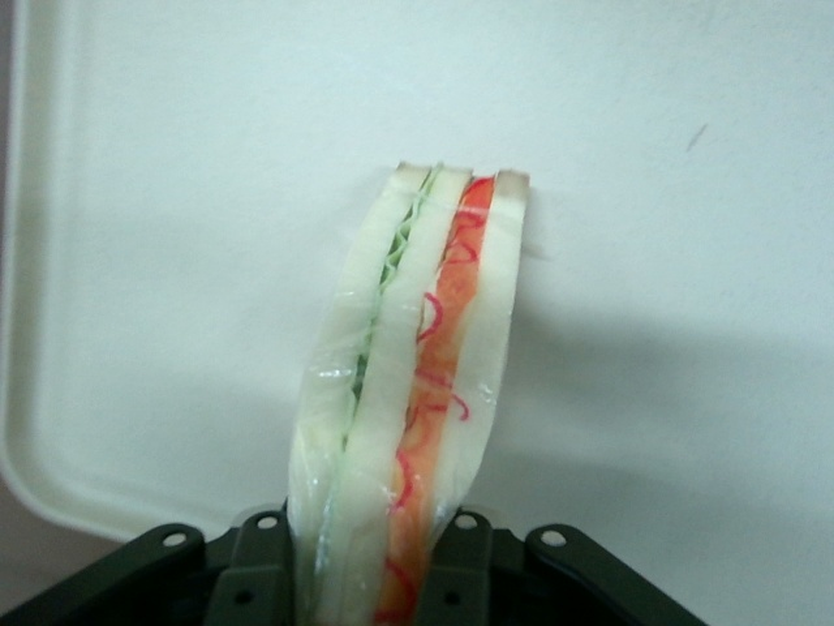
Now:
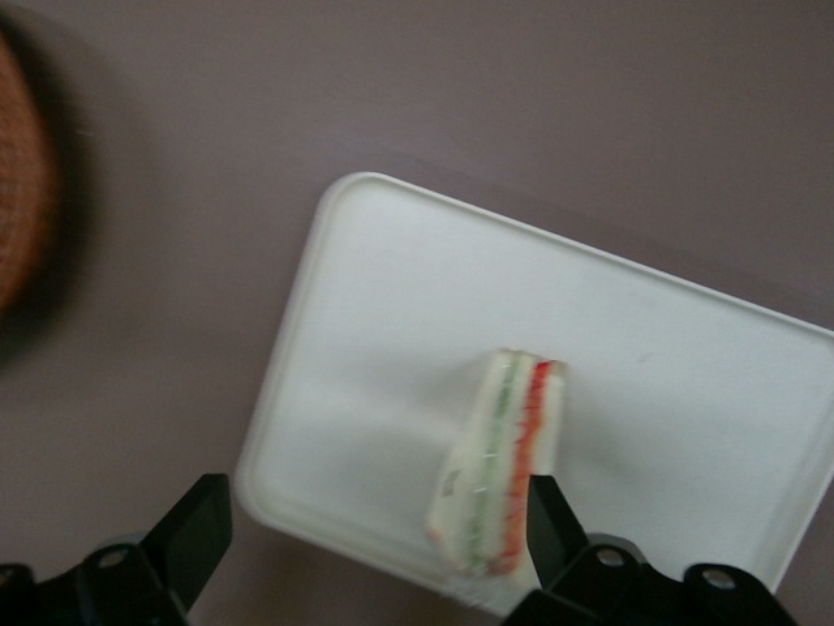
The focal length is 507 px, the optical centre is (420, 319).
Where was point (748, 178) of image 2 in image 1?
out of view
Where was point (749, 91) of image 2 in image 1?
out of view
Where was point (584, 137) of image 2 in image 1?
out of view
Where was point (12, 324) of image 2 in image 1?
out of view
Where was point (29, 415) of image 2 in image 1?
out of view
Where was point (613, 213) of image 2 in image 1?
out of view
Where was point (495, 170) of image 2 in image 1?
out of view
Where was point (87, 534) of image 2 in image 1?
out of view
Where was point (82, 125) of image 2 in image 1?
out of view
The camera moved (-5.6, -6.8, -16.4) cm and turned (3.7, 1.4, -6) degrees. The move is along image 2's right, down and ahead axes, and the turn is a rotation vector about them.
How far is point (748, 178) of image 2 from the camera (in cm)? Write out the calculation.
Match in image 1: out of view, so can't triangulate
Depth by eye ≈ 31.7 cm
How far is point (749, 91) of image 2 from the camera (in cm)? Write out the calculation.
Match in image 1: out of view, so can't triangulate
Depth by eye ≈ 31.1 cm
